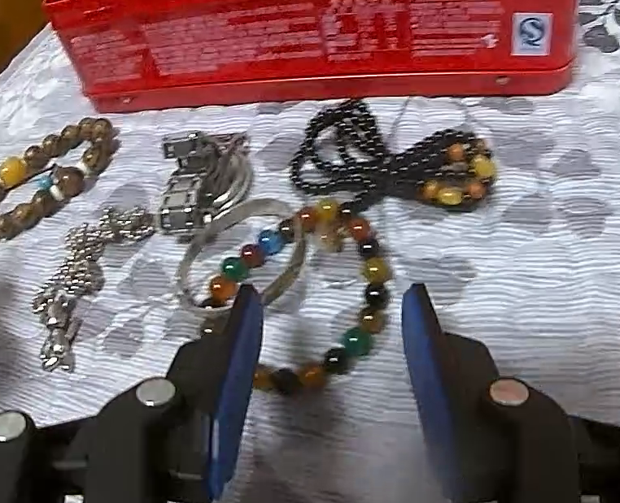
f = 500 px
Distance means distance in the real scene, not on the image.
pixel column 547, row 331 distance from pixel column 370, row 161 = 8.3 centimetres
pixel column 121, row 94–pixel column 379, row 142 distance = 14.1 centimetres
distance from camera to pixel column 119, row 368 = 15.5 centimetres
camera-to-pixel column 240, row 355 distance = 9.9 centimetres
